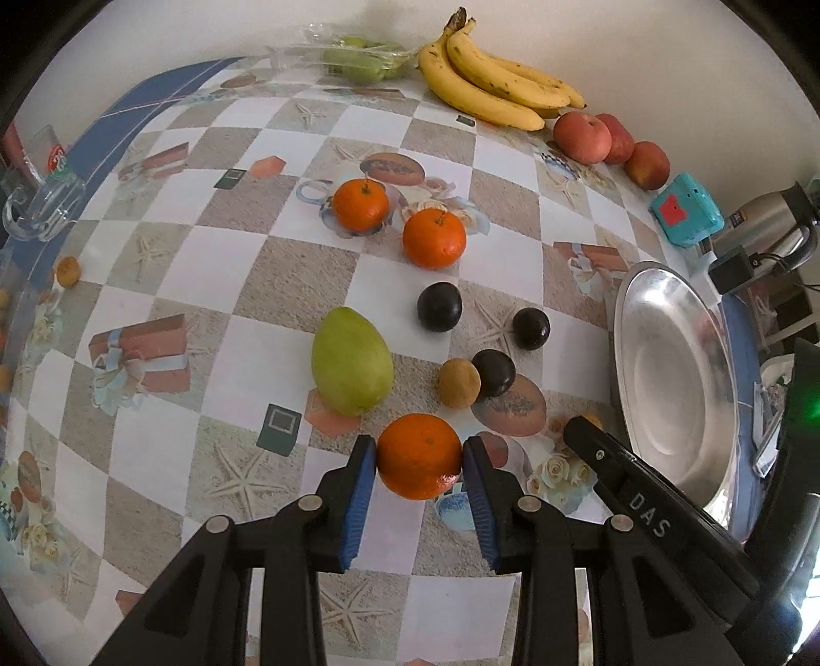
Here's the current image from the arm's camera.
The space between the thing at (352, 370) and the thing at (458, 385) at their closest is 28 millimeters.
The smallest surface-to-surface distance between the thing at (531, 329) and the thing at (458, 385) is 44 millimeters.
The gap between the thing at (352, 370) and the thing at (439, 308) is 35 millimeters.
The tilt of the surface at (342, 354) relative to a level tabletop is 11°.
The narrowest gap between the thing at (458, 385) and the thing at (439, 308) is 20 millimeters.
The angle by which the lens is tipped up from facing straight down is 24°.
